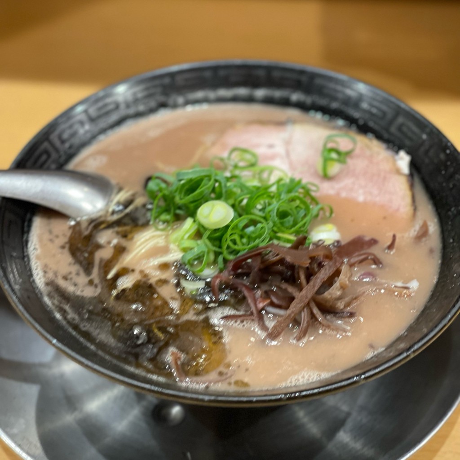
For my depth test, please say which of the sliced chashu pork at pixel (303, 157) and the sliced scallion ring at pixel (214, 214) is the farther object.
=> sliced chashu pork
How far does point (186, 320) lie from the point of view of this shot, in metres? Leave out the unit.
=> 0.262
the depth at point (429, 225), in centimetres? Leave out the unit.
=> 29.4
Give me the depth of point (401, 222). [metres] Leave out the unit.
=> 0.296
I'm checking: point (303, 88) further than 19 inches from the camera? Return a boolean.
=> False
